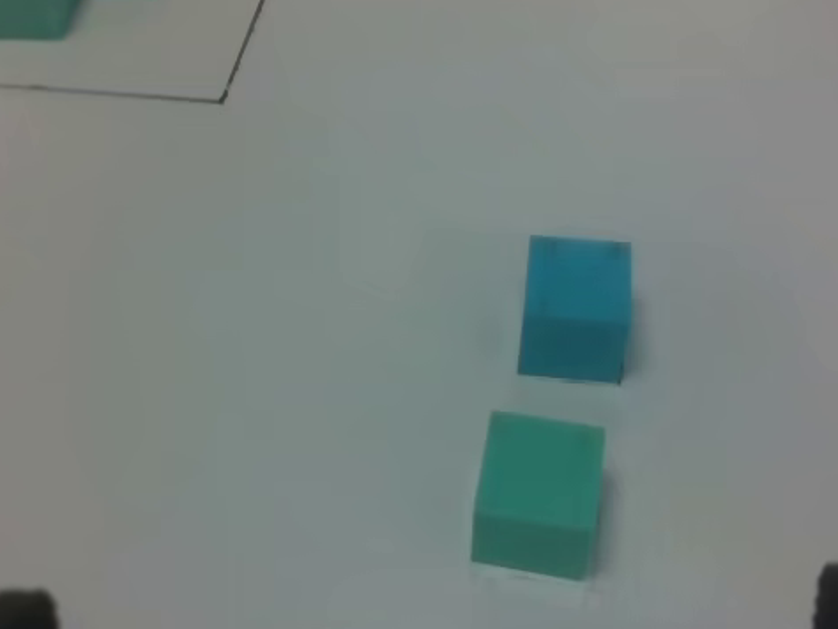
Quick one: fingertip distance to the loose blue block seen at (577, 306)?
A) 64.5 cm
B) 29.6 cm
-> B
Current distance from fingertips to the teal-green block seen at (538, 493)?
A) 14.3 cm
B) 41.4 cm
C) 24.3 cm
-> C
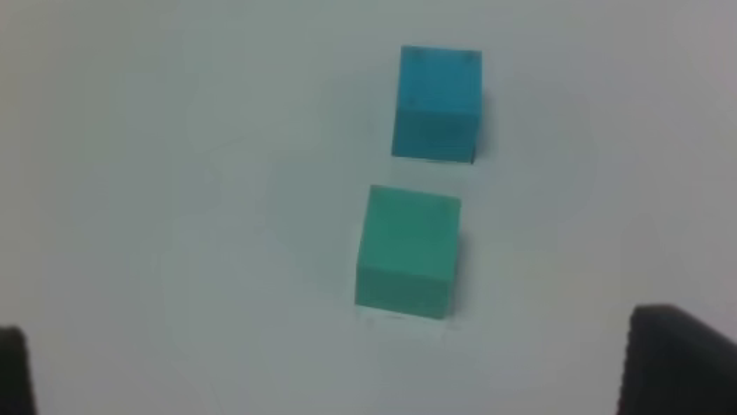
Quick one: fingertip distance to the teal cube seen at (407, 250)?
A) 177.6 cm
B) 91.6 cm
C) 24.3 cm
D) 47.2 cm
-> C
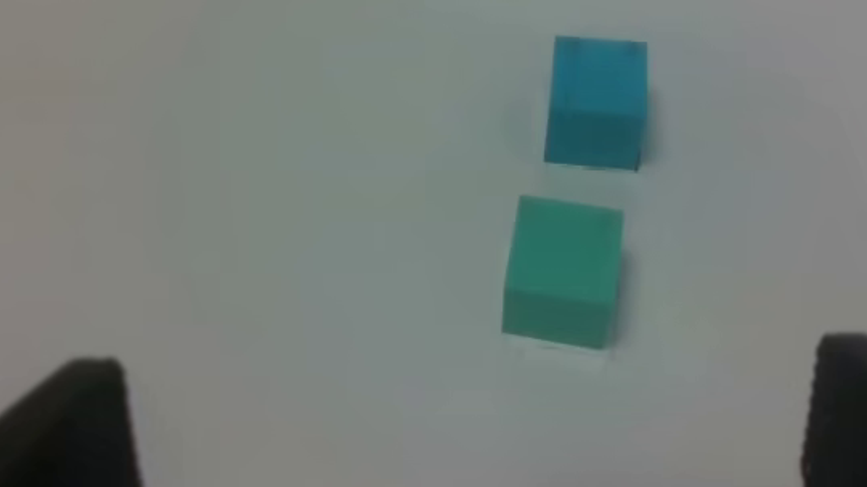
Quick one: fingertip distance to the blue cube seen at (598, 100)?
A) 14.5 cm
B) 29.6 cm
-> B
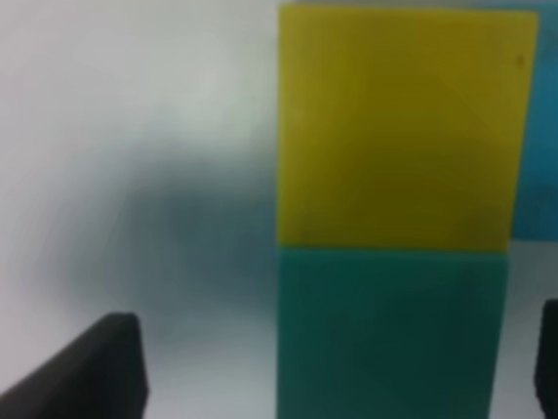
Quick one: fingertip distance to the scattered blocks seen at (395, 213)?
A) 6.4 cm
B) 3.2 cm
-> B
